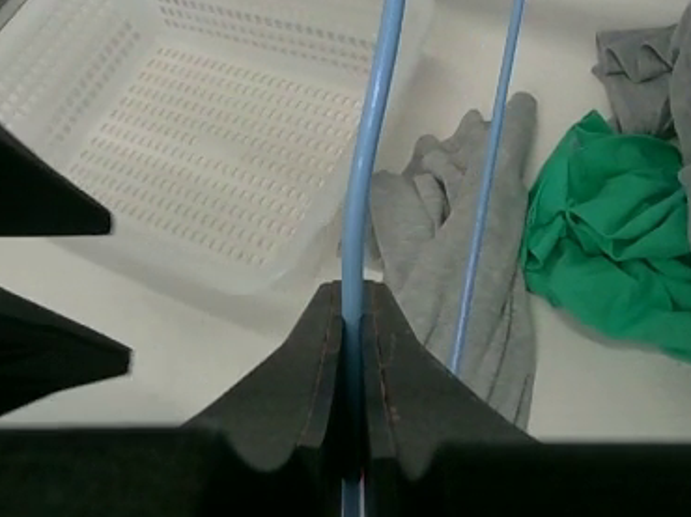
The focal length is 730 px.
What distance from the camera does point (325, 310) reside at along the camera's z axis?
12.5cm

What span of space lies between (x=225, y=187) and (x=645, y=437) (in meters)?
0.36

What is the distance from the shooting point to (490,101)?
585 mm

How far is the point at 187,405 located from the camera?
0.53 metres

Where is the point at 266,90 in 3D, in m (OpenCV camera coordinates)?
(-0.070, -0.149, 0.639)

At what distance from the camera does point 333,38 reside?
593 mm

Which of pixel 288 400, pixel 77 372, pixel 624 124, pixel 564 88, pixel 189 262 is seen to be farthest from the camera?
pixel 564 88

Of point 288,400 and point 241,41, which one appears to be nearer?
point 288,400

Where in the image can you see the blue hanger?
(376, 75)

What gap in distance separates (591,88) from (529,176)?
9.7 centimetres

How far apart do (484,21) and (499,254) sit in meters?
0.25

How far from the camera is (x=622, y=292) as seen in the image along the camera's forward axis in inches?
17.58

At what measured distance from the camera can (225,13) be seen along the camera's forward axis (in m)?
0.64

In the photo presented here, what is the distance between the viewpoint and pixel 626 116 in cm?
53.5

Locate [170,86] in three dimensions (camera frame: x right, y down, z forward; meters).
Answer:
(-0.162, -0.159, 0.670)

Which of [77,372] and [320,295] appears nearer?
[320,295]

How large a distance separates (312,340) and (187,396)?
442 millimetres

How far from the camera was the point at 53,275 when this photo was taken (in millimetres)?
607
